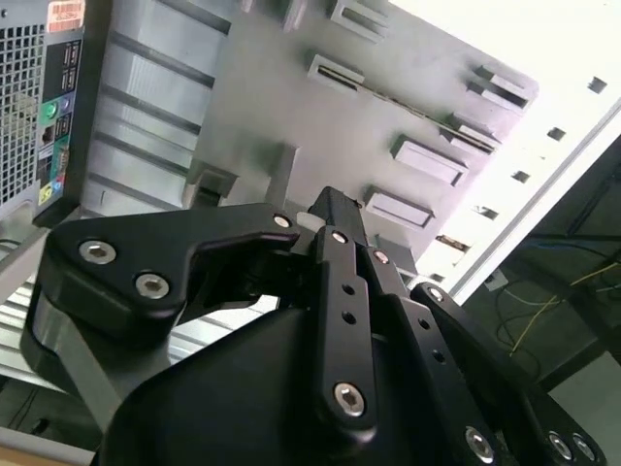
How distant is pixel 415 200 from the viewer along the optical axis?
1.053 feet

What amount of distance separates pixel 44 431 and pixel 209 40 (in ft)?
8.735

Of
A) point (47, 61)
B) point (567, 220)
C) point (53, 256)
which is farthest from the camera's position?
point (567, 220)

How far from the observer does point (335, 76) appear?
0.252 meters

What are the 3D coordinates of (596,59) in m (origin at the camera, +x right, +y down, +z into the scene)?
(0.201, -0.119, 0.266)

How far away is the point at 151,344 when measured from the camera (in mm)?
73

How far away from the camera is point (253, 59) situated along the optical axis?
0.269m

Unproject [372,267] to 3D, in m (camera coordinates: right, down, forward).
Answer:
(0.020, 0.012, 0.122)

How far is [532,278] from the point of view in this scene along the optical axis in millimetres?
1331

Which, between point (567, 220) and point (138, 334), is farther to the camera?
point (567, 220)

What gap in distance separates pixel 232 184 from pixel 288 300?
0.199m

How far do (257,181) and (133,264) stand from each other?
0.813 ft

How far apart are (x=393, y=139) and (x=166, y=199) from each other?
0.200 metres

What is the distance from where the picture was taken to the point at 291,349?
80 mm

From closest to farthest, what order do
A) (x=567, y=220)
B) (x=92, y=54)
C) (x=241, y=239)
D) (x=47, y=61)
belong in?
(x=241, y=239), (x=47, y=61), (x=92, y=54), (x=567, y=220)

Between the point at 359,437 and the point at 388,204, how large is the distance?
26.5 centimetres

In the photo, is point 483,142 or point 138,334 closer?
point 138,334

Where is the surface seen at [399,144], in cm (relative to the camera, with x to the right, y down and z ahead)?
(6.8, -6.4, 28.8)

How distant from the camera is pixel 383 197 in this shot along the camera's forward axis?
0.311 m

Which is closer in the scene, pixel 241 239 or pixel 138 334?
pixel 138 334

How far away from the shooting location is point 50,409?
206.8cm

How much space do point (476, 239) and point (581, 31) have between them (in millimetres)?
173

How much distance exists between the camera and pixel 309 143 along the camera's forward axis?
29.9 cm
